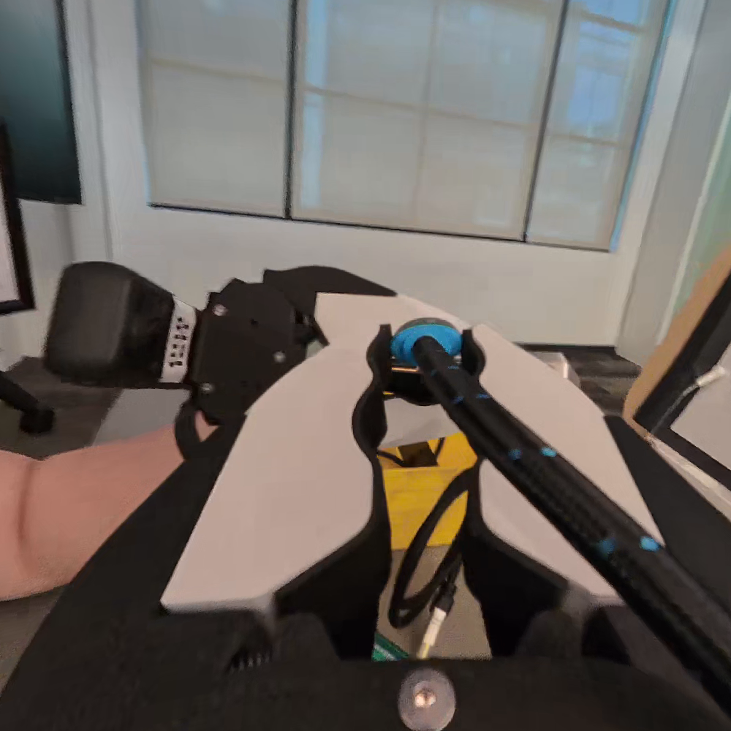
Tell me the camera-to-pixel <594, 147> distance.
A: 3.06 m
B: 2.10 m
A
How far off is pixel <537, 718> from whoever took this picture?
0.05 m
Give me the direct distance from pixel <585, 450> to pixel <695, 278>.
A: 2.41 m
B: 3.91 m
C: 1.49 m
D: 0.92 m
B
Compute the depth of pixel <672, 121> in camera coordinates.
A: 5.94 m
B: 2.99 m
B
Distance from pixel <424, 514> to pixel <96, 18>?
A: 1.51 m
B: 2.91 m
B
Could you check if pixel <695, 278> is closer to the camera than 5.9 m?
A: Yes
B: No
A
